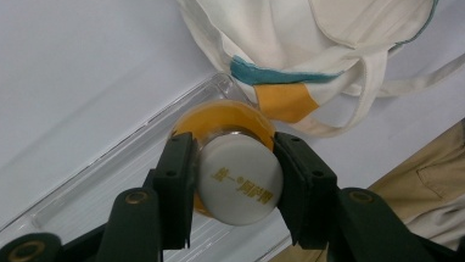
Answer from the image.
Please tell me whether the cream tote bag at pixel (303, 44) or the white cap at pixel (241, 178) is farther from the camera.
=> the cream tote bag
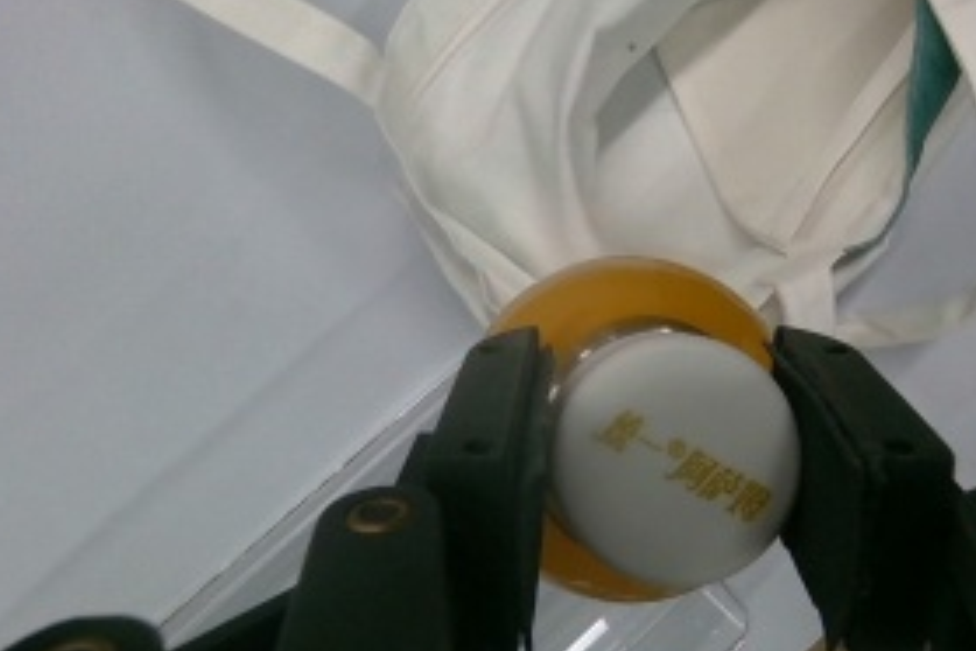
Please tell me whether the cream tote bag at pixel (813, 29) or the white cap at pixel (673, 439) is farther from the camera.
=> the cream tote bag
